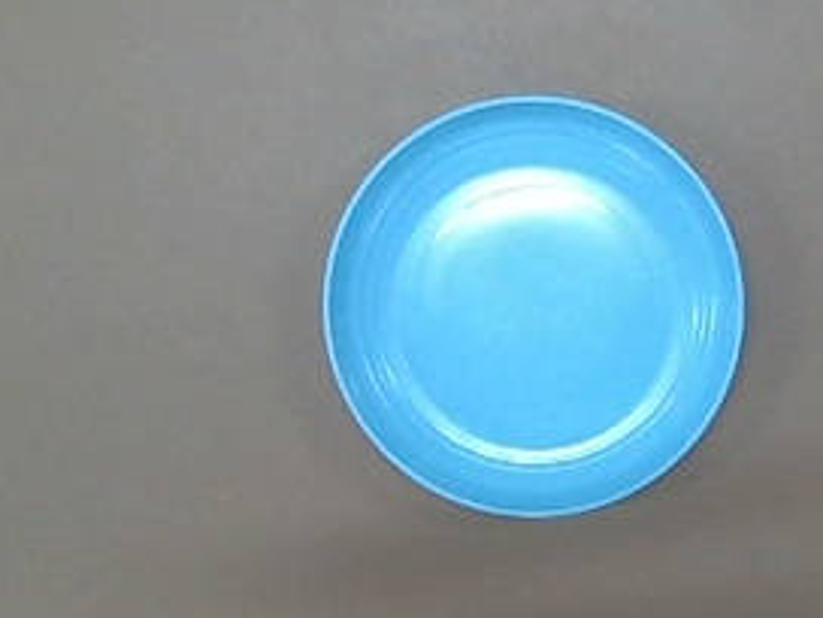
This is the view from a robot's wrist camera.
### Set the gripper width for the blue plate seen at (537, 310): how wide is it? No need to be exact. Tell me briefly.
About 198 mm across.

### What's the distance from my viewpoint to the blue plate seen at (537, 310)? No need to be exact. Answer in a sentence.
I'd estimate 568 mm.

